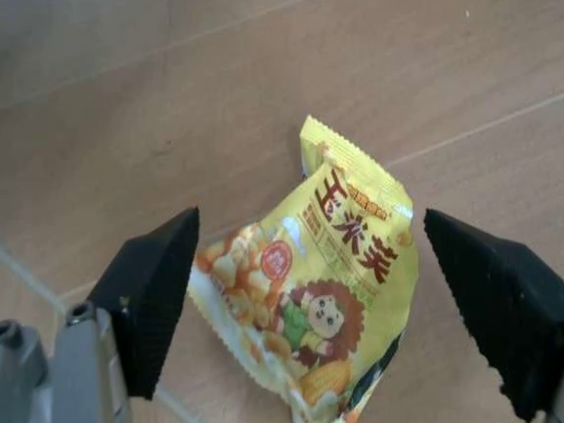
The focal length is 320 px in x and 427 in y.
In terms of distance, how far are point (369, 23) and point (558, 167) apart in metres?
0.15

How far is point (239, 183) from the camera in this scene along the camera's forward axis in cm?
20.7

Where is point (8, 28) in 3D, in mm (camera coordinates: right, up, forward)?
(-249, 124, 286)

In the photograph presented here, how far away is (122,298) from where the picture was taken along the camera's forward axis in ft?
0.27

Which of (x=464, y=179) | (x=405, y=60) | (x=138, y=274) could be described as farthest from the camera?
(x=405, y=60)

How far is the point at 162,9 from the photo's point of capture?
10.92 inches

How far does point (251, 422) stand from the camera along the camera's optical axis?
0.16 metres

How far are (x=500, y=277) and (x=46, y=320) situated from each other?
0.23 m

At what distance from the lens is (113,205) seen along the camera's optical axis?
0.21 m

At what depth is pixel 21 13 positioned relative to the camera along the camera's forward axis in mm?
293

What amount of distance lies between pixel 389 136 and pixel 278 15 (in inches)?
4.87

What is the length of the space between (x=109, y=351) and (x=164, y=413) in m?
0.10

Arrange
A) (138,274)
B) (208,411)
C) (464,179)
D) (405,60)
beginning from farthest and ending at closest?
1. (405,60)
2. (464,179)
3. (208,411)
4. (138,274)

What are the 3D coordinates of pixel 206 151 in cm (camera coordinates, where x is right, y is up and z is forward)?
(-5.2, 3.1, 21.8)

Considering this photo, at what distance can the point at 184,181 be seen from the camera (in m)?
0.21

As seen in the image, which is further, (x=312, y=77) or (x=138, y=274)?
(x=312, y=77)

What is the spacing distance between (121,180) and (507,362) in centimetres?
22.0

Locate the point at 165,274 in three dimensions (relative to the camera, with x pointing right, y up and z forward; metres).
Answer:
(-0.036, -0.015, 0.096)

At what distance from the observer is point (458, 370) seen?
15.9 cm

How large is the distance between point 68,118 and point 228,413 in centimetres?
20.4

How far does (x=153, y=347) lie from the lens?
8.8cm
